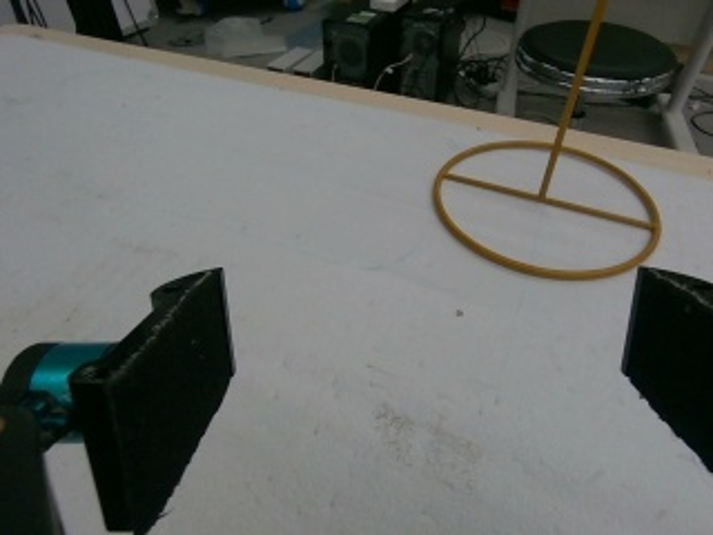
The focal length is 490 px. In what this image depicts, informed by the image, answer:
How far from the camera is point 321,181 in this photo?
1.198 feet

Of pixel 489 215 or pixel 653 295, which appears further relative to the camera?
pixel 489 215

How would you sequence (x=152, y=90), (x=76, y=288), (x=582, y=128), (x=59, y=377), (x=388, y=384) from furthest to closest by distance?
(x=582, y=128) > (x=152, y=90) > (x=76, y=288) > (x=388, y=384) > (x=59, y=377)

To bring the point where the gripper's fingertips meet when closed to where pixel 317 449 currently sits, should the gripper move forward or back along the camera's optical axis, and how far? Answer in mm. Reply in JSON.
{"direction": "forward", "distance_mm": 104}

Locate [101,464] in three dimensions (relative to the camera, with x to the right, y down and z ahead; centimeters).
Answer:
(-3.3, 2.6, 6.4)

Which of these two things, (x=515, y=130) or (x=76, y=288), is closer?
(x=76, y=288)

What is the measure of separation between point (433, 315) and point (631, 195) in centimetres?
19.4

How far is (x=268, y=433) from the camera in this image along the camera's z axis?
22.1 centimetres

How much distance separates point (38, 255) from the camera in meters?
0.311

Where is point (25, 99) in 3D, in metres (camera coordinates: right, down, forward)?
(-0.316, -0.161, 0.473)

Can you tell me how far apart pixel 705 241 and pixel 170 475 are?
0.352 meters

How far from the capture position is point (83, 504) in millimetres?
201

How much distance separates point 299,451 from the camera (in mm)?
215

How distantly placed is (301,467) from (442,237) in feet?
0.559

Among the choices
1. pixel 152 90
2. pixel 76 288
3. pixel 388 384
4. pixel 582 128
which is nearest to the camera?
pixel 388 384

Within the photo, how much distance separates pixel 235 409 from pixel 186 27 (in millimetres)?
2630

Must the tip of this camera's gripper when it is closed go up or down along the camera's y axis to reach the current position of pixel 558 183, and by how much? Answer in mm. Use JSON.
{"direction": "up", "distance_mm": 69}

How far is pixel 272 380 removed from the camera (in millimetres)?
242

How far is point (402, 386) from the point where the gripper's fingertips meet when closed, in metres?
0.136

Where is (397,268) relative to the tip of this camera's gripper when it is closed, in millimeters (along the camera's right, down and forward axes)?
(12, -6, 184)

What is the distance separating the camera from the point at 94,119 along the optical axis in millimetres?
442

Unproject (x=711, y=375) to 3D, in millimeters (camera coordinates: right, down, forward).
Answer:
(57, 17, 75)

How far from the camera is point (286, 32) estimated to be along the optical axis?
92.66 inches

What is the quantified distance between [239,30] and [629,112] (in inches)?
70.82

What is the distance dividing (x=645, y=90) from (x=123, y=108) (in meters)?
0.913

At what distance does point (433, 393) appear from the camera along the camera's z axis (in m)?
0.234

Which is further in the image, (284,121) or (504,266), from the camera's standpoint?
(284,121)
